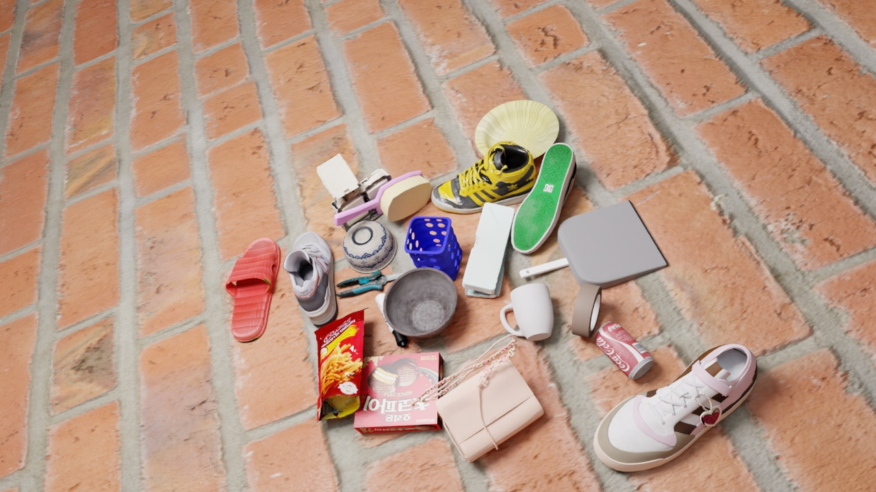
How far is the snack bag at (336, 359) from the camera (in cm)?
118.1
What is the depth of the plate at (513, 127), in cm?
139.7
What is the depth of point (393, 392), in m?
1.13
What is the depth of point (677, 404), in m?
0.92
